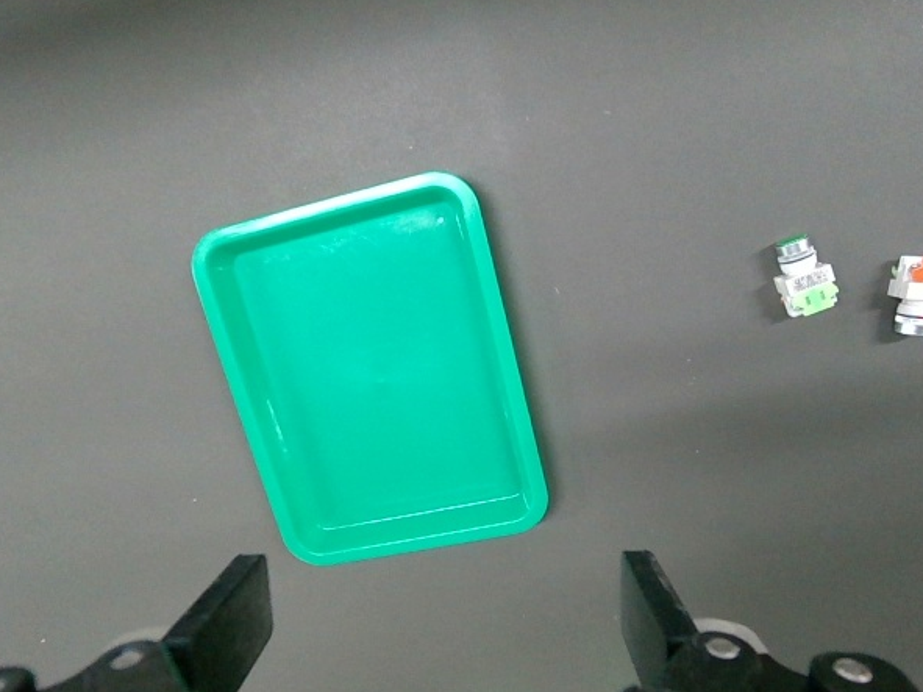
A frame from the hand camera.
Looking at this frame, how far are the fingertips from the green button at column 805, row 277?
1: 886 millimetres
2: 435 millimetres
3: 213 millimetres
2
Compute the left/right, up/down and forward/back components of the move to the green tray at column 370, row 367, in the hand frame.
1: 98 millimetres to the left / 23 millimetres down / 406 millimetres forward
2: 98 millimetres to the left / 23 millimetres up / 406 millimetres forward
3: 98 millimetres to the right / 23 millimetres up / 406 millimetres forward
4: 98 millimetres to the right / 23 millimetres down / 406 millimetres forward
2
